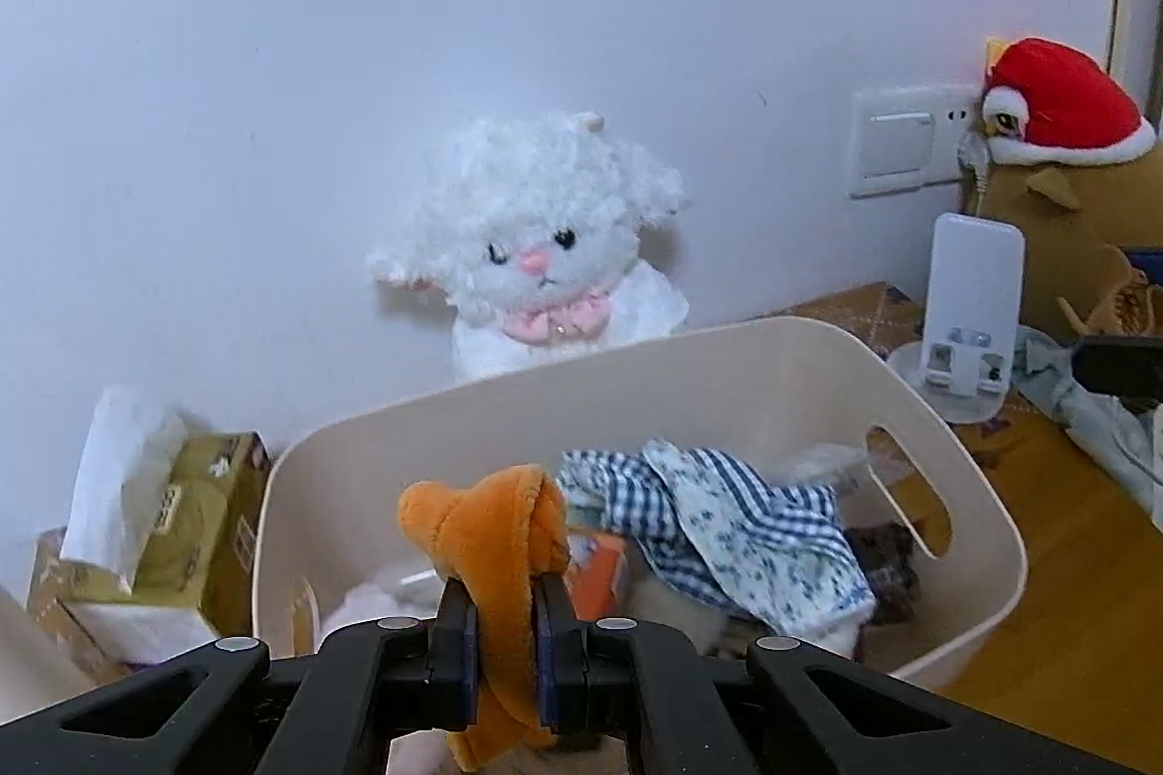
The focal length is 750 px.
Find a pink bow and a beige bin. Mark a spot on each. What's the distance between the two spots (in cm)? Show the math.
Pink bow: pixel (578, 319), depth ~ 38.9 cm
Beige bin: pixel (776, 387), depth ~ 39.2 cm
Gap across the image ~ 11.7 cm
Depth gap = 39.2 - 38.9 = 0.3 cm
Straight-line distance = sqrt(gap across the image**2 + depth gap**2) = sqrt(11.7**2 + 0.3**2) = 11.7 cm
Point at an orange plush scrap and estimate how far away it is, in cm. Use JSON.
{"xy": [489, 535], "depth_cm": 12.3}
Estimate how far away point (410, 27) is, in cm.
37.5
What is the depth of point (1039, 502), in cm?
39.7
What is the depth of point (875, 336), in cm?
55.4
